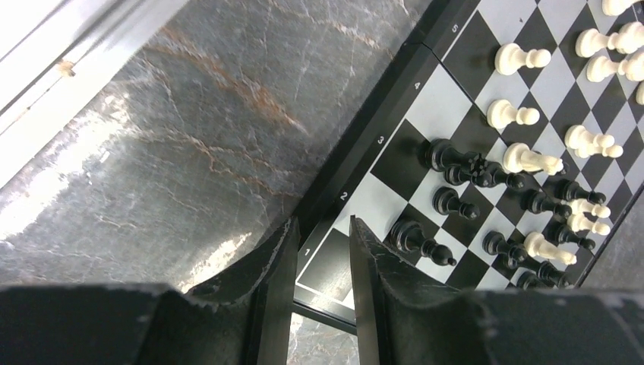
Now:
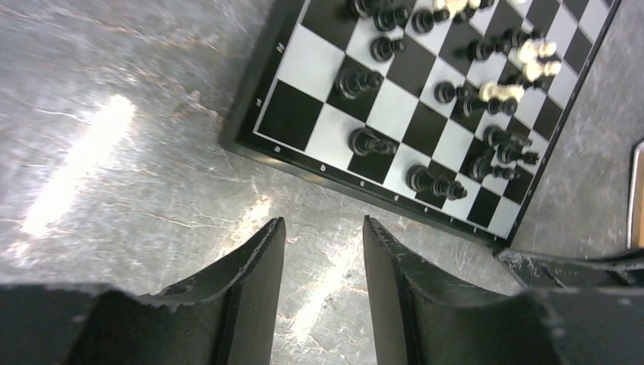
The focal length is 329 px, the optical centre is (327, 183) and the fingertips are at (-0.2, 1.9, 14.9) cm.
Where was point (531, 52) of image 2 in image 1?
[581, 208]
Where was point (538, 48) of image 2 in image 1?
[590, 208]
